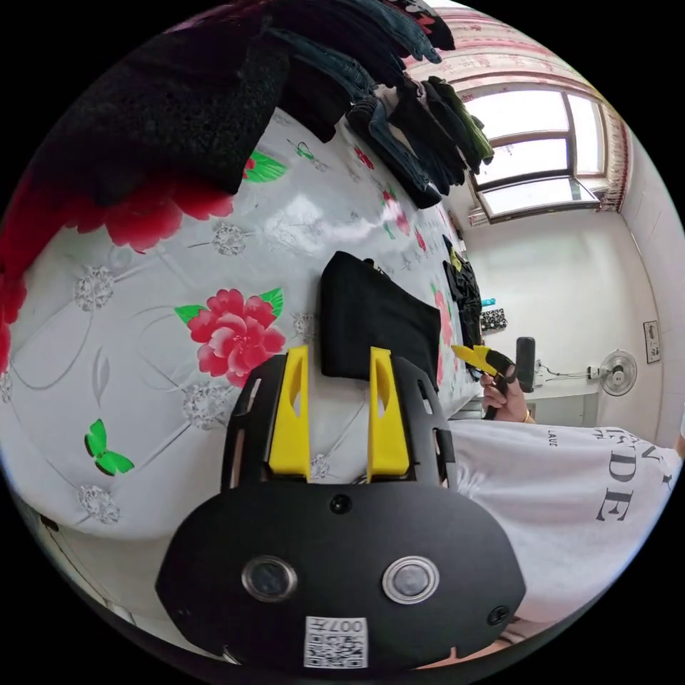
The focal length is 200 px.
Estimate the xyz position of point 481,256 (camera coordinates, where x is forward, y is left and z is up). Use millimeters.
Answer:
(2121, -1831, 1199)

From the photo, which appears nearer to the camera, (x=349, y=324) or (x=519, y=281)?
(x=349, y=324)

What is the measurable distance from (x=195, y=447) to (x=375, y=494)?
0.457 feet

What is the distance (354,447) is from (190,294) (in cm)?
24.7

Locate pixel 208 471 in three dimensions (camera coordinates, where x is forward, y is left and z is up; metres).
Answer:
(0.115, 0.104, -0.095)

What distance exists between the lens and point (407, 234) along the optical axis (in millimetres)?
544

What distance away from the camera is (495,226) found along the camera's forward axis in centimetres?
191.2

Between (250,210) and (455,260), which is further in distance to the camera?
(455,260)

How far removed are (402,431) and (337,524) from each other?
0.04 m

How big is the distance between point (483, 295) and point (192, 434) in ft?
9.42

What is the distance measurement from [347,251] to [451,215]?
2.66 metres

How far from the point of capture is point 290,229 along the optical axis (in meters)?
0.21

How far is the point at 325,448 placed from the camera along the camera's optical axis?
0.685ft

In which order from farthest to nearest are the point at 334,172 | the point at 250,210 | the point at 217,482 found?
the point at 334,172 → the point at 250,210 → the point at 217,482

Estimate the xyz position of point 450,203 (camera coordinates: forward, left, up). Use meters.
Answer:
(1.817, -1.273, 1.713)

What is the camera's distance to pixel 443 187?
55.9 centimetres

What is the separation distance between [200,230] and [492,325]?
105.21 inches

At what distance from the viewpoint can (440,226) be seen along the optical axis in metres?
1.14

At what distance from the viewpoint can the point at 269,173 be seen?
19.2 cm

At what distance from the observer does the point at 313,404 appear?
0.686ft

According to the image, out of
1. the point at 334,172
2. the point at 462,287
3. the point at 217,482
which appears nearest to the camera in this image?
the point at 217,482

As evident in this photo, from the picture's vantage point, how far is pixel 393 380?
9.5 centimetres
